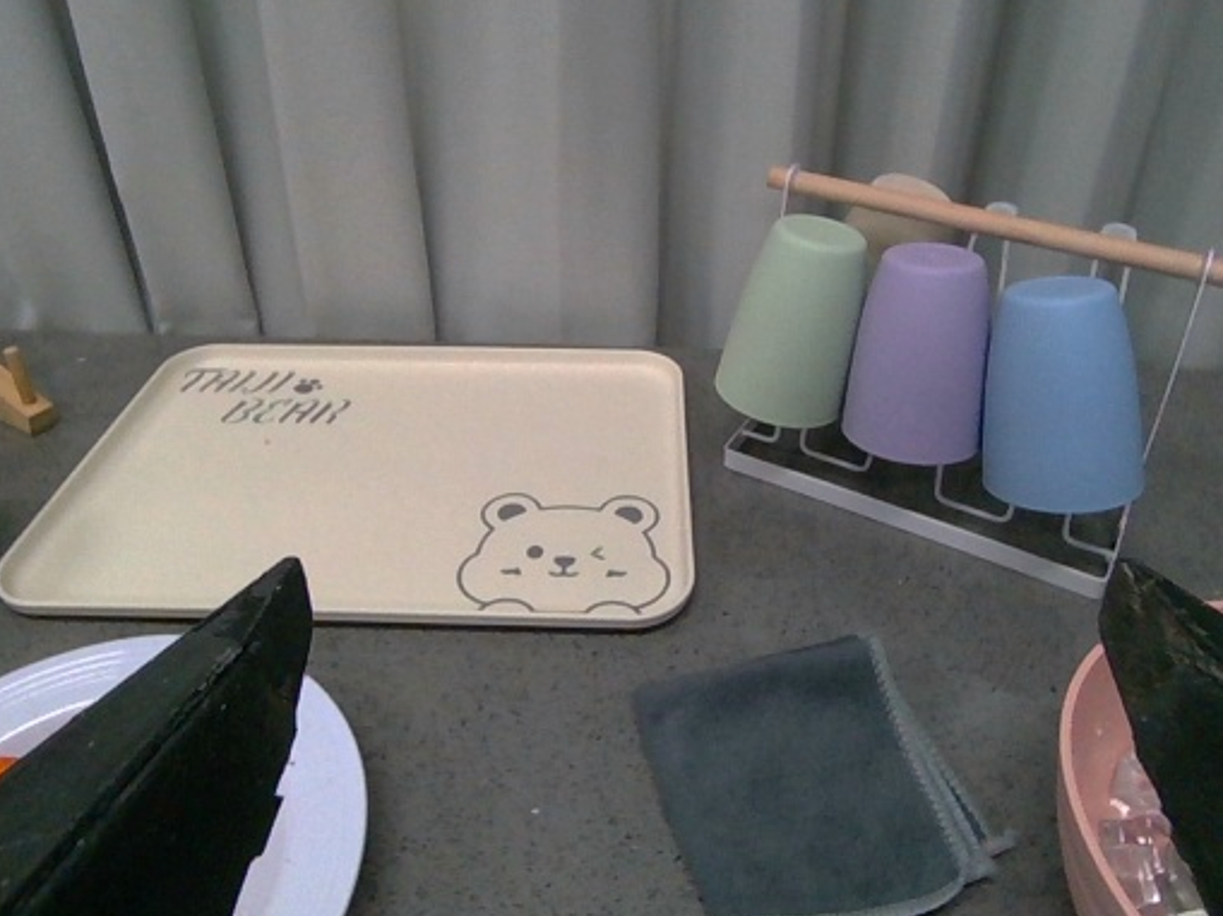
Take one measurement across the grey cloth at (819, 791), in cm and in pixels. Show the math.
Physical size: about 12.1 cm
Endpoints: (671, 828), (941, 761)
Size in the image = sqrt((941 - 671)^2 + (828 - 761)^2) = 278 px
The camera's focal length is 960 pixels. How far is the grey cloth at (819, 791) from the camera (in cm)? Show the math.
Distance from the camera = focal length * physical size / size in the image = 960 * 12.1 / 278 = 41.8 cm
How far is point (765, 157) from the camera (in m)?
0.68
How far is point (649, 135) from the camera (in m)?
0.68
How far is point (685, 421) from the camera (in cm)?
66.0
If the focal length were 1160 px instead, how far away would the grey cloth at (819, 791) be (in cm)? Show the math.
Distance from the camera = focal length * physical size / size in the image = 1160 * 12.1 / 278 = 50.5 cm
